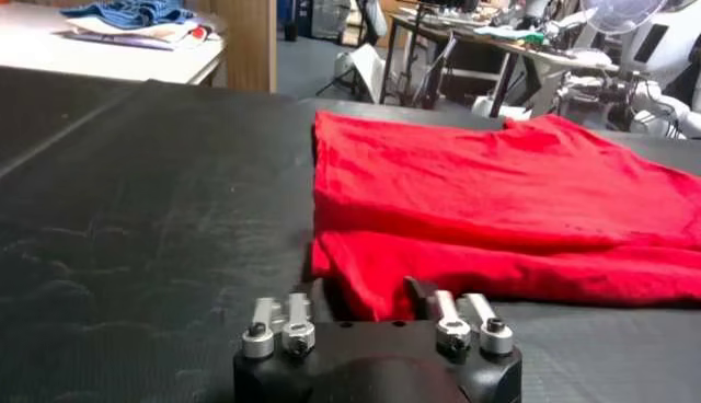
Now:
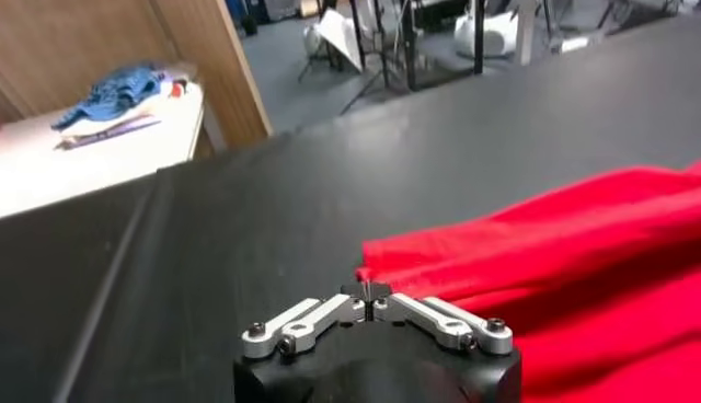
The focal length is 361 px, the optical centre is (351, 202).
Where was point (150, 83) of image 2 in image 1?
[176, 13]
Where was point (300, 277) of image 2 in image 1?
[249, 199]
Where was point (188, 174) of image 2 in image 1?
[177, 92]
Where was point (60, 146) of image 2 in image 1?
[61, 33]
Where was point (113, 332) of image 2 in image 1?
[28, 180]
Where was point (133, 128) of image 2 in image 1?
[141, 45]
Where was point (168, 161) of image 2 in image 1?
[162, 78]
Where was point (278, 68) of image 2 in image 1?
[302, 77]
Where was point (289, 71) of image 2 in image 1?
[311, 83]
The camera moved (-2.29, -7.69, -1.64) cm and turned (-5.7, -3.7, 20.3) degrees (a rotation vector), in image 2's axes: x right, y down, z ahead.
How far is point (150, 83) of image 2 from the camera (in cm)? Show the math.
Match in image 1: (176, 13)
Lens distortion: small
With the camera's turn undone = (176, 13) rotated by (5.7, 3.7, -20.3) degrees = (135, 44)
Parallax in y = 44 − 83 = -39 px
Pixels from centre = 44 − 202 = -158 px
Depth = (focal length × move down − pixels from centre × move ahead) ÷ parallax = (361 × (-7.69) − (-158) × (-1.64)) ÷ (-39) = (-2776.09 − 259.12) ÷ (-39) = -3035.21 ÷ (-39) = 77.8 cm
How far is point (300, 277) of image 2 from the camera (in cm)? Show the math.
Match in image 1: (249, 199)
Lens distortion: small
With the camera's turn undone = (249, 199) rotated by (5.7, 3.7, -20.3) degrees = (272, 195)
Parallax in y = 195 − 277 = -82 px
Pixels from centre = 195 − 202 = -7 px
Depth = (focal length × move down − pixels from centre × move ahead) ÷ parallax = (361 × (-7.69) − (-7) × (-1.64)) ÷ (-82) = (-2776.09 − 11.48) ÷ (-82) = -2787.57 ÷ (-82) = 34.0 cm
